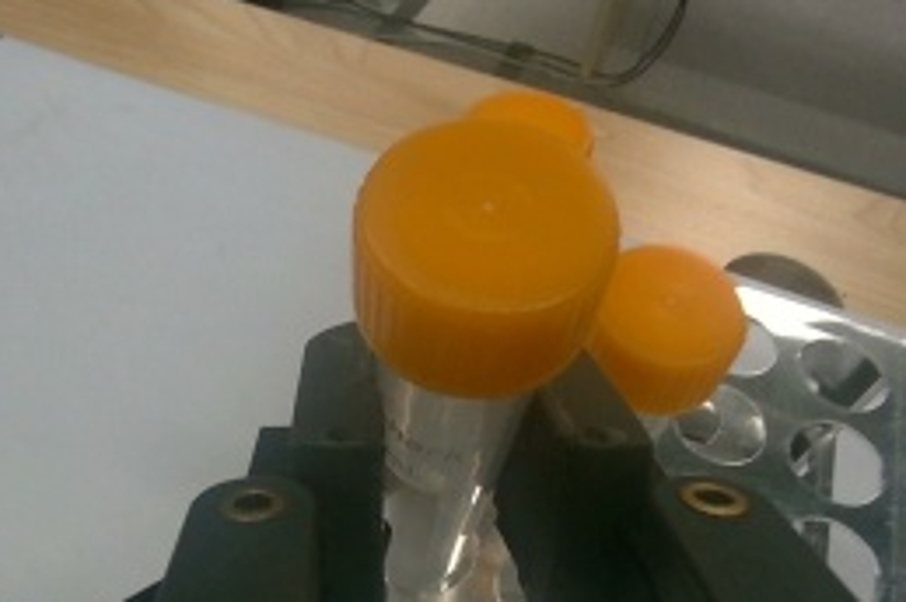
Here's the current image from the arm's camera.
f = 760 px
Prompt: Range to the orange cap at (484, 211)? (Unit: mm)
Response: Depth: 53 mm.

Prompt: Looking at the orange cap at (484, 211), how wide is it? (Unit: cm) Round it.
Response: Somewhere near 2 cm.

